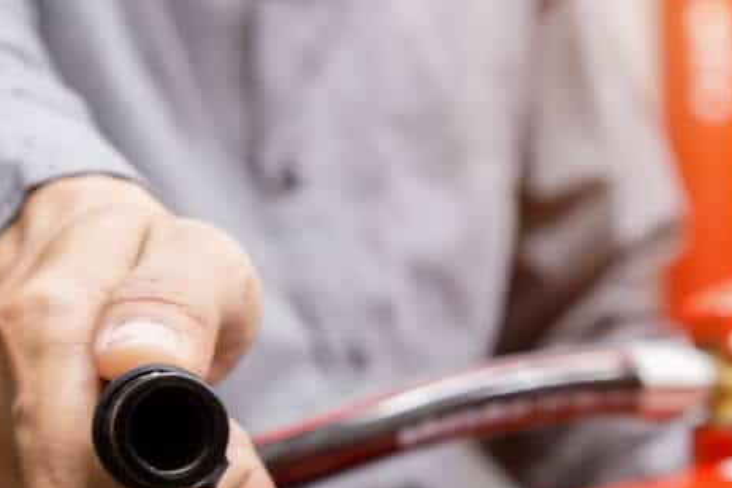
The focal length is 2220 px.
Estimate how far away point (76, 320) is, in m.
0.490
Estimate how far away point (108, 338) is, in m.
0.481
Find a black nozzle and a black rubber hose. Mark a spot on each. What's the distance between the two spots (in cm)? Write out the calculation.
Black nozzle: pixel (162, 431), depth: about 47.0 cm
Black rubber hose: pixel (469, 403), depth: about 64.2 cm
Offset across the image: about 6.4 cm
Depth offset = 64.2 - 47.0 = 17.2 cm
Straight-line distance = sqrt(offset across the image^2 + depth offset^2) = sqrt(6.4^2 + 17.2^2) = 18.4 cm
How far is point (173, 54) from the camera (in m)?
0.670
